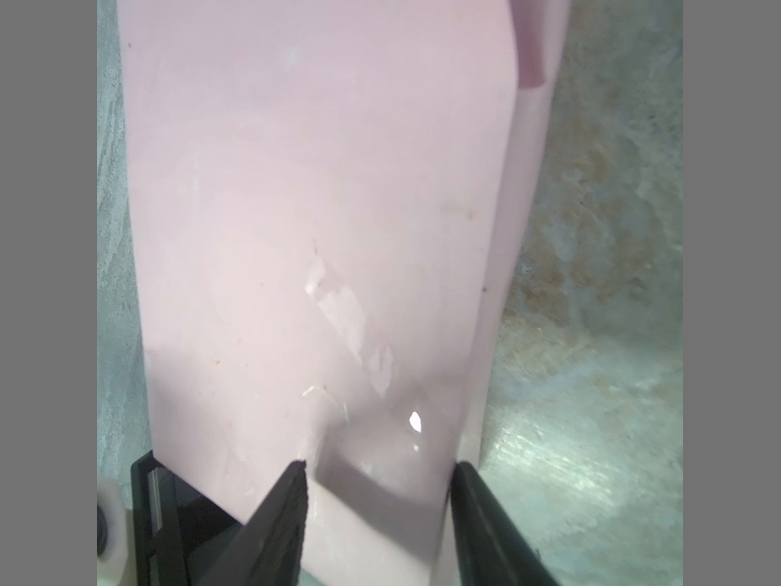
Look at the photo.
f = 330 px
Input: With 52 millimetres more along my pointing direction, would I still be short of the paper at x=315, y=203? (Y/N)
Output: N.
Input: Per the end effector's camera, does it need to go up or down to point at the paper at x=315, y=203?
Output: up
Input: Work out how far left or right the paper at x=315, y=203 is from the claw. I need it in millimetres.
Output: 15 to the left
